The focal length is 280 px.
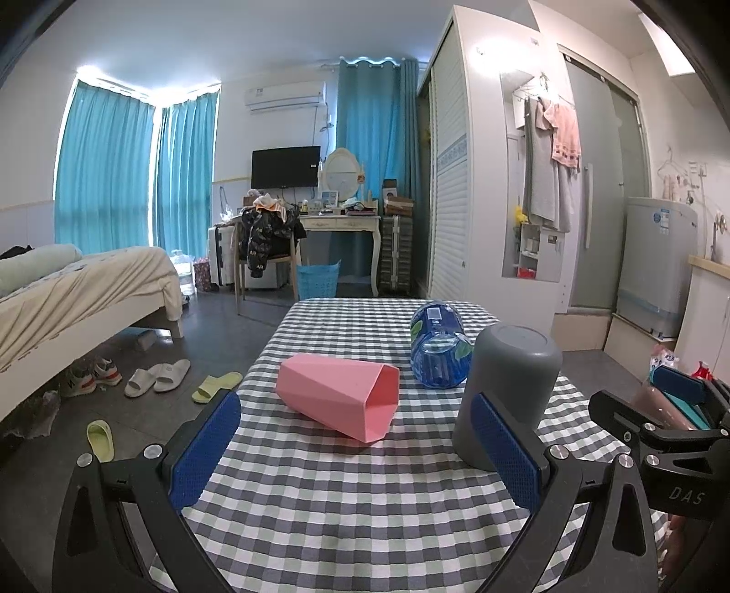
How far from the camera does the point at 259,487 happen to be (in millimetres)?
164

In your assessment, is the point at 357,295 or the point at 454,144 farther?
the point at 357,295

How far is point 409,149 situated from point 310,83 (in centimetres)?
130.3

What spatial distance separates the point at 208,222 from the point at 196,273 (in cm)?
71.7

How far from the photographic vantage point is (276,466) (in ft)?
0.60

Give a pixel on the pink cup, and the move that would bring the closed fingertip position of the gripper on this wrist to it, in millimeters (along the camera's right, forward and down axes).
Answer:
(340, 397), offset (-10, 67, 27)

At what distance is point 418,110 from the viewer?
7.294 ft

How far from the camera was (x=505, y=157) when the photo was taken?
1.07 metres

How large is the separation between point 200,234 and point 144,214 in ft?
2.86

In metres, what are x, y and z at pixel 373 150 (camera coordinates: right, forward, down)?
(0.195, 2.486, -1.623)

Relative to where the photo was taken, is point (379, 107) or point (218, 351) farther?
point (379, 107)

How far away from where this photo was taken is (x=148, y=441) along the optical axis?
0.71 m

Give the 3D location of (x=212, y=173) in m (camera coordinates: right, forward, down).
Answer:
(-1.656, 2.687, -1.620)

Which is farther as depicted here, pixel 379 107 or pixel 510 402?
pixel 379 107

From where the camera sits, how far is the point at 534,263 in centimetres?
126.7

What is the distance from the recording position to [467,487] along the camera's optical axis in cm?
16.3

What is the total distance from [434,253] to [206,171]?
274.5 cm

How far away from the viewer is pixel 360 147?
248.1 cm
